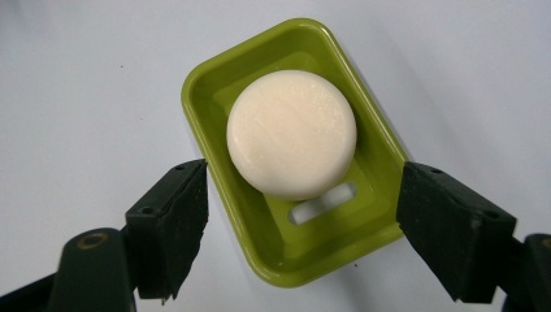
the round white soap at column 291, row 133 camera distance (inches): 5
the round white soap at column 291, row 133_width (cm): 6
